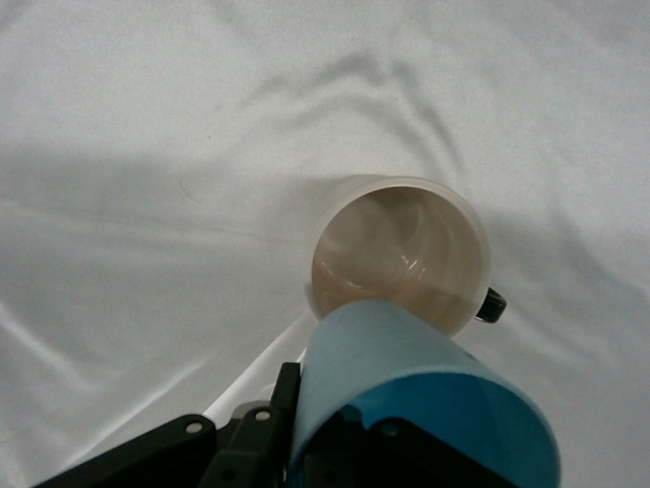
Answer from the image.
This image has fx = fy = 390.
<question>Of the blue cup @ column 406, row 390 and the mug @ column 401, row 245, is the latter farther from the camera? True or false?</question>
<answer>true</answer>
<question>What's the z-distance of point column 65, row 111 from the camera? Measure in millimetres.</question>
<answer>Its depth is about 245 millimetres.</answer>
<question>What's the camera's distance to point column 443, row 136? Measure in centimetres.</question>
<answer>Its depth is about 26.2 centimetres.</answer>
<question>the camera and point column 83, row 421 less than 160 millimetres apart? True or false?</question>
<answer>false</answer>
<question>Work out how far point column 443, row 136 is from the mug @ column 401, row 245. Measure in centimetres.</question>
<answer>The distance is about 7.8 centimetres.</answer>
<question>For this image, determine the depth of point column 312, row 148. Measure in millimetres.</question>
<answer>It's roughly 259 millimetres from the lens.</answer>
